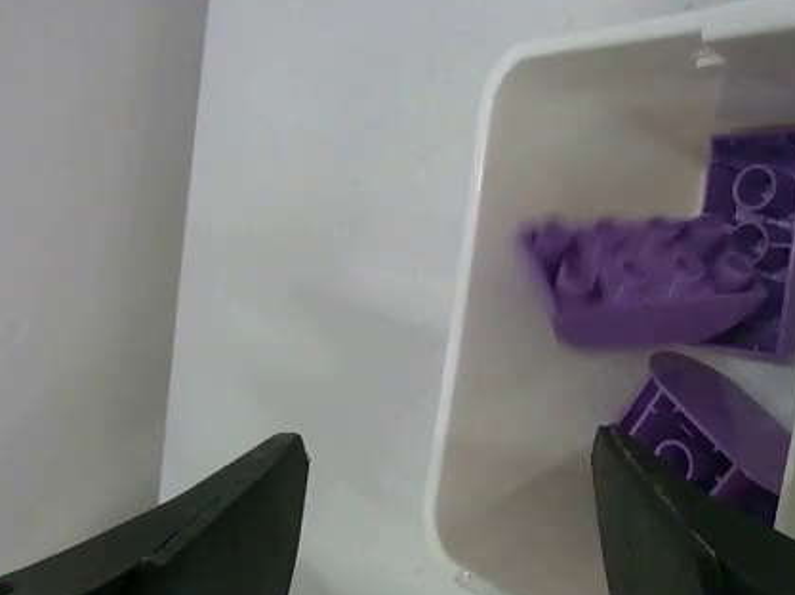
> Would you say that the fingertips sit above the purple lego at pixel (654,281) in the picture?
No.
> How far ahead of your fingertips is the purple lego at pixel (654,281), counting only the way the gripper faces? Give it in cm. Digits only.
6.3
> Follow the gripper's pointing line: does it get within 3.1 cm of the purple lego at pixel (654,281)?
No.
